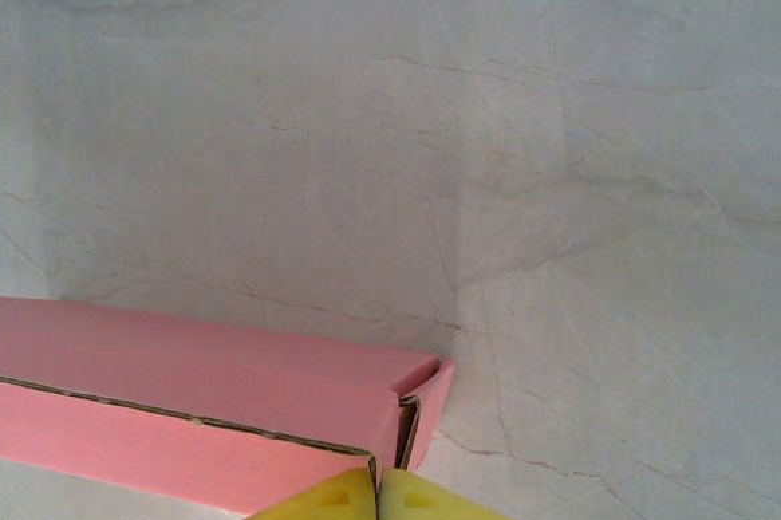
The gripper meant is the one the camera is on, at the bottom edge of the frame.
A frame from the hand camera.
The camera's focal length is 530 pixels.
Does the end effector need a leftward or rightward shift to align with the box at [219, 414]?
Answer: Left.
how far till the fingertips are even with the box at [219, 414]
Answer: 0.6 inches.
